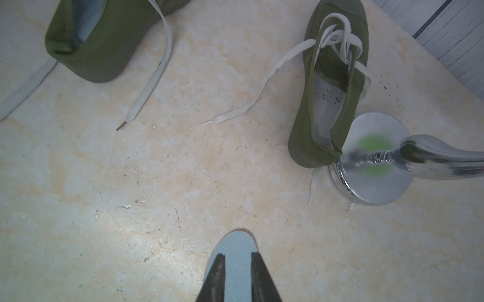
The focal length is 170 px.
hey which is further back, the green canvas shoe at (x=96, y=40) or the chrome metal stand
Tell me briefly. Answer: The chrome metal stand is deeper.
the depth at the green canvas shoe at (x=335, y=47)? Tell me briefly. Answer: I'd say 22.5cm.
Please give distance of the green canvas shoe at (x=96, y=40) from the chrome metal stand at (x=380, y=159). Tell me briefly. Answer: Looks like 40.9cm.
